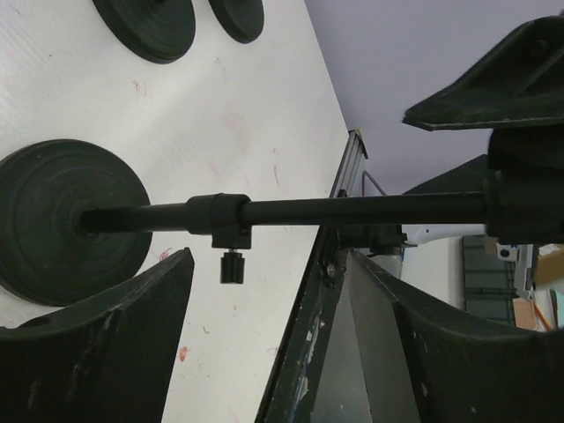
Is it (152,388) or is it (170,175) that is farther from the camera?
(170,175)

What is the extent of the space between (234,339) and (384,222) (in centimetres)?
30.0

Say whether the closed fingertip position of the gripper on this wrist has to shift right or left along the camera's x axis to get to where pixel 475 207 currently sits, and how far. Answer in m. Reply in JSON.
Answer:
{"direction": "right", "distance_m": 0.078}

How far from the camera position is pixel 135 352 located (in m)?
0.09

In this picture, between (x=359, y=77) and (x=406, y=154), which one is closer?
(x=359, y=77)

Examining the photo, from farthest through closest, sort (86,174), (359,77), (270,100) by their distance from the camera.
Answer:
(359,77) → (270,100) → (86,174)

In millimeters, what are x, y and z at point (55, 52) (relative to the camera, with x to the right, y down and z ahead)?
(-162, -115, 241)

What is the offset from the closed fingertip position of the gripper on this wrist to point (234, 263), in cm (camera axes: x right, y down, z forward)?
(-1.8, 0.5, 2.2)

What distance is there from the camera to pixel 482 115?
118 millimetres

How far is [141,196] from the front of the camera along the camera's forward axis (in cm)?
28.1

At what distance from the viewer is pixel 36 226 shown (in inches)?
8.20

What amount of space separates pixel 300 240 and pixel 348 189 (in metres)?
0.27

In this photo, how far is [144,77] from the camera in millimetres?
309

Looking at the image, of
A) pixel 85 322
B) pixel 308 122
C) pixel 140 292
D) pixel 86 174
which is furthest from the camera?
pixel 308 122

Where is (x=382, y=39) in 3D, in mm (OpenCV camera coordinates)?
(197, -357, 692)

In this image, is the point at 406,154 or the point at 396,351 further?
the point at 406,154

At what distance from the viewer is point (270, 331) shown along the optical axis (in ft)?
1.50

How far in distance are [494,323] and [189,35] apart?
369 mm

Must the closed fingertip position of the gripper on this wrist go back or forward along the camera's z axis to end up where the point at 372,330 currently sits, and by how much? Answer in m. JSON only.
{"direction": "back", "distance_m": 0.041}

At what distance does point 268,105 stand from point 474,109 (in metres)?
0.41

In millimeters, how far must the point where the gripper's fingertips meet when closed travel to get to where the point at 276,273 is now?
340

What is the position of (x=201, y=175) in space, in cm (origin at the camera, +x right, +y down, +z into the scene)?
(-8.8, -4.2, 36.5)

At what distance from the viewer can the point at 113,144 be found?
0.906ft

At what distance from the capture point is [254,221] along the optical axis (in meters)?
0.16

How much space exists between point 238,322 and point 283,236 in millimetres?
153

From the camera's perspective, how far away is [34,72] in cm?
22.8

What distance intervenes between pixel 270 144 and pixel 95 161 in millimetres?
281
